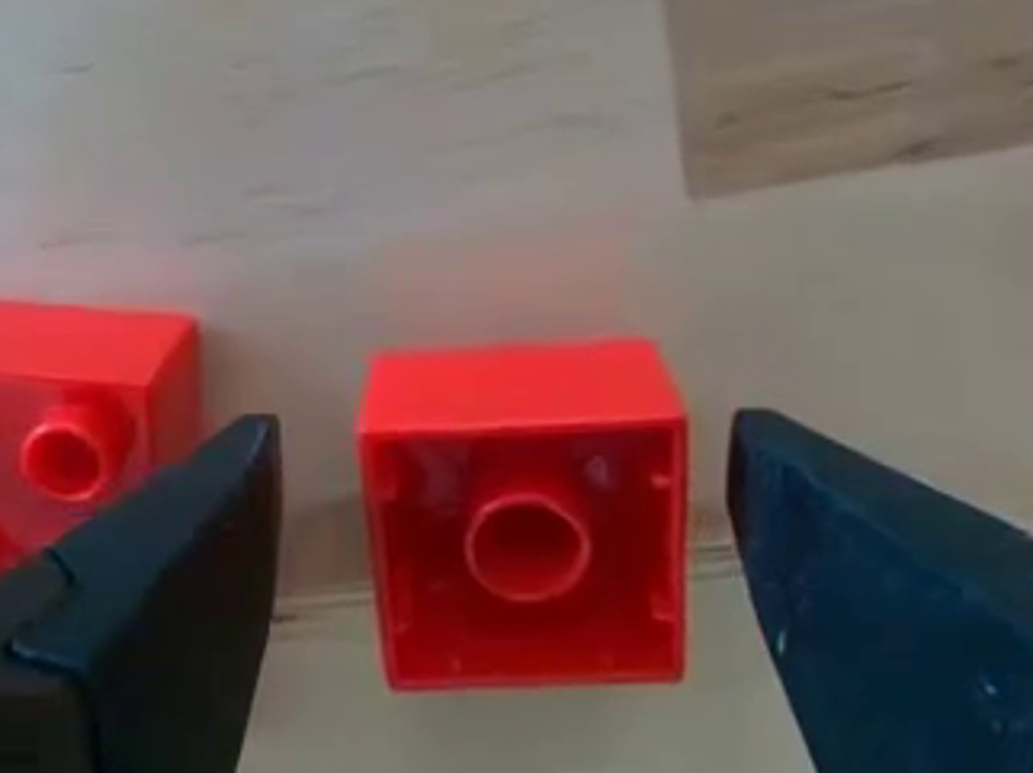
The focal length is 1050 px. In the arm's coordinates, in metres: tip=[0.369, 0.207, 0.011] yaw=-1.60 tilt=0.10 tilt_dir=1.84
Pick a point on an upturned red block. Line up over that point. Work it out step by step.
Upturned red block: pixel (518, 508)
Going straight down, the gripper lands at: (518, 454)
Gap right in the image ≈ 0.000 m
Gap up in the image ≈ -0.003 m
Image right, in the arm's axes = (cos(yaw), sin(yaw)) = (cos(-1.60), sin(-1.60)) = (-0.029, -1.000)
Image up, in the arm's axes = (-sin(yaw), cos(yaw)) = (1.000, -0.029)
Move = gap right × image right + gap up × image up = 0.000 × (-0.029, -1.000) + (-0.003) × (1.000, -0.029) = (-0.003, 0.000) m
Target = tip + move = (0.369, 0.207) + (-0.003, 0.000) = (0.366, 0.207) m
Distance to move = √((-0.003)² + 0.000²) = 0.003 m
Lined up already (within 0.02 m)? 0.003 < 0.02, so yes
